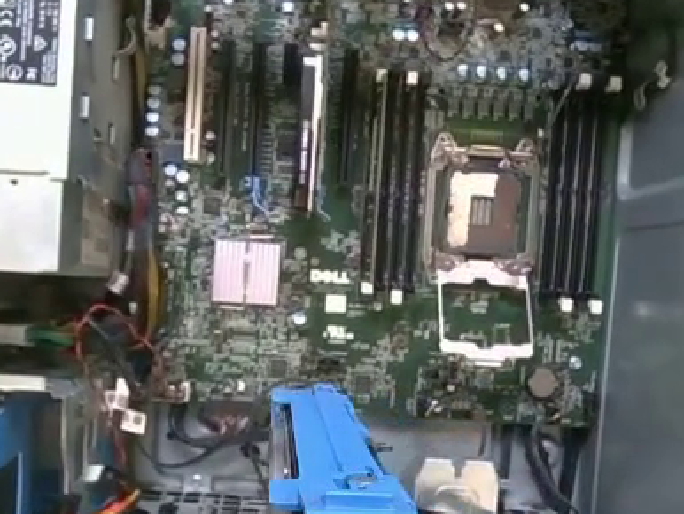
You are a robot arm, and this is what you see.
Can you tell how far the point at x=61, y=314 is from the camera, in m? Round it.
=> around 0.41 m
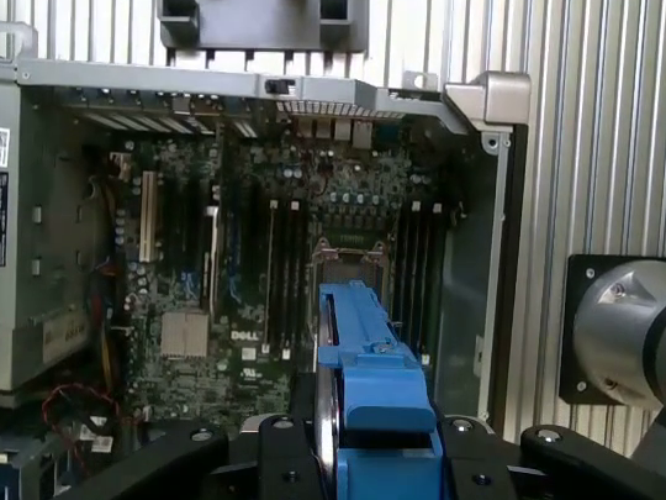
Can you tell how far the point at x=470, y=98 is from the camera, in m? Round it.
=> around 0.33 m
